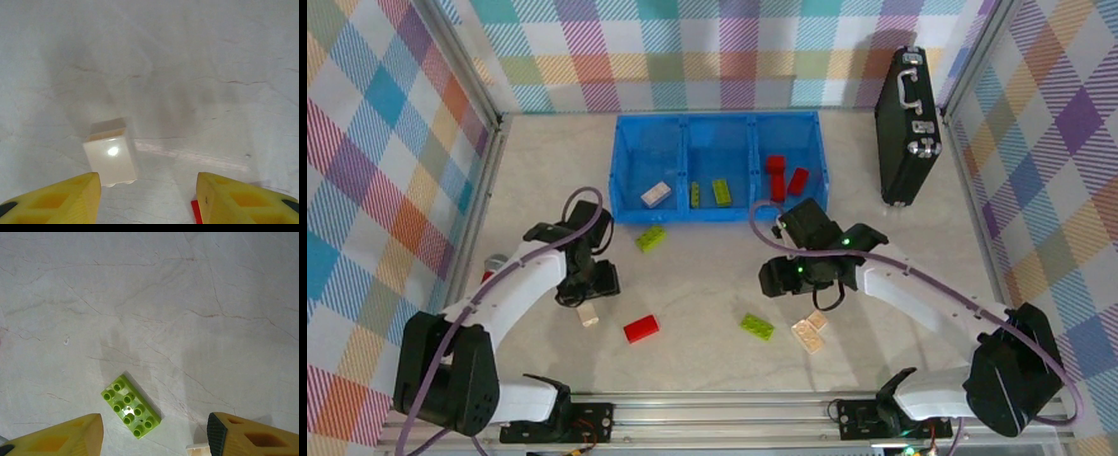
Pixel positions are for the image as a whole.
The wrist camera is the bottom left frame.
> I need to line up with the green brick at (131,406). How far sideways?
2.3 centimetres to the left, approximately.
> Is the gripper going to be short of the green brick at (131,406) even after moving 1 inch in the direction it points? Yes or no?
Yes.
